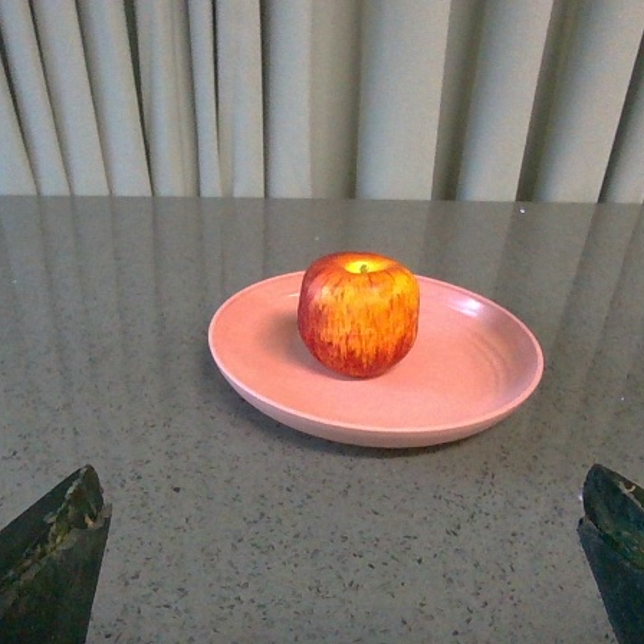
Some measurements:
[request] Report fingertip-to-plate at (472, 367) range.
A) 27 centimeters
B) 17 centimeters
C) 11 centimeters
D) 7 centimeters
[reply] A
[request] How far ahead of the fingertips is the apple at (360, 295), measured along the gripper's pointing direction?
A) 33 centimeters
B) 20 centimeters
C) 12 centimeters
[reply] B
[request] How far laterally do the gripper fingers have to travel to be aligned with the apple at (360, 295)?
A) right: 3 centimeters
B) left: 3 centimeters
[reply] A
